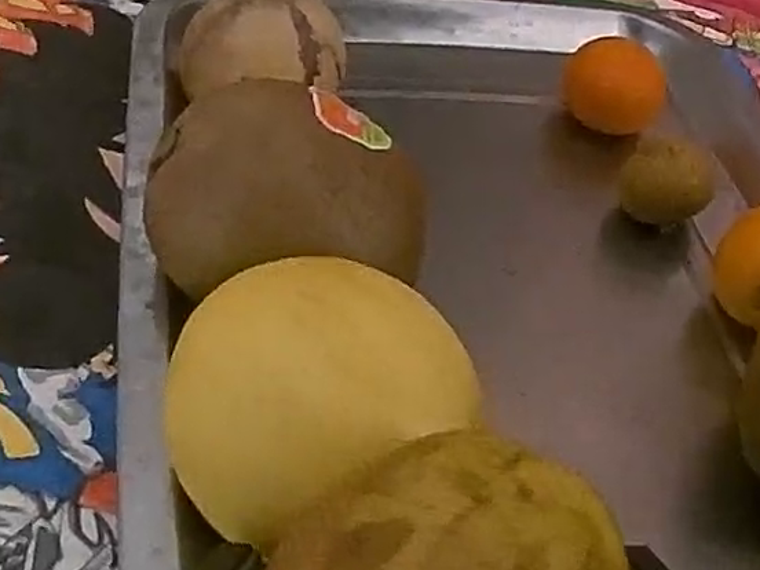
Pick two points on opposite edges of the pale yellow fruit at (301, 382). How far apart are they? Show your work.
Physical size ≈ 5.1 cm
Endpoints: (169, 460), (432, 307)
Apparent size = √((432 − 169)² + (460 − 307)²) = 304 px
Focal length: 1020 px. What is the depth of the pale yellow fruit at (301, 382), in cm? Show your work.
Distance from the camera = focal length × physical size ÷ apparent size = 1020 × 5.1 ÷ 304 = 17.1 cm
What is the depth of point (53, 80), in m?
0.283
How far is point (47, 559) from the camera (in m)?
0.170
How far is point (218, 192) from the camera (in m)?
0.197
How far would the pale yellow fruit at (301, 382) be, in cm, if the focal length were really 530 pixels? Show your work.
Distance from the camera = focal length × physical size ÷ apparent size = 530 × 5.1 ÷ 304 = 8.9 cm
